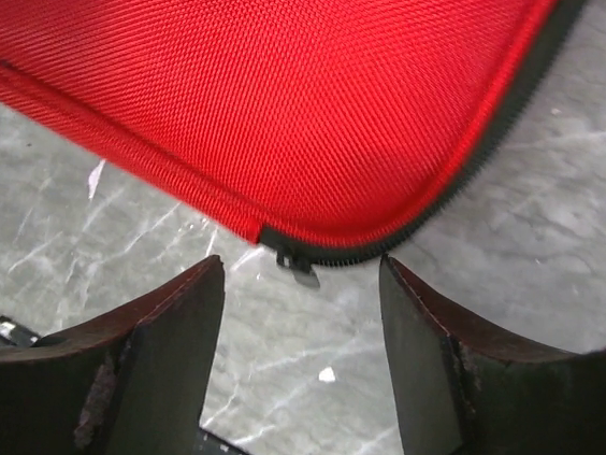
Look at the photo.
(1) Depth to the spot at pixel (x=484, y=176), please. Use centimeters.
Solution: 20.6 cm
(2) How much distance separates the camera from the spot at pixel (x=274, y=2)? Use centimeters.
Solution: 11.7 cm
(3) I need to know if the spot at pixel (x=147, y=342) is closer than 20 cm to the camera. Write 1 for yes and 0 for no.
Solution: 1
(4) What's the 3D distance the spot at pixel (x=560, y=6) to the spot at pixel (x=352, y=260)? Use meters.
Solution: 0.090 m
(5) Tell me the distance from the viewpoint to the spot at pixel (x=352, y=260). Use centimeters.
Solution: 13.4 cm
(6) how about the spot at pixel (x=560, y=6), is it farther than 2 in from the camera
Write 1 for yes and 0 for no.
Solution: 1
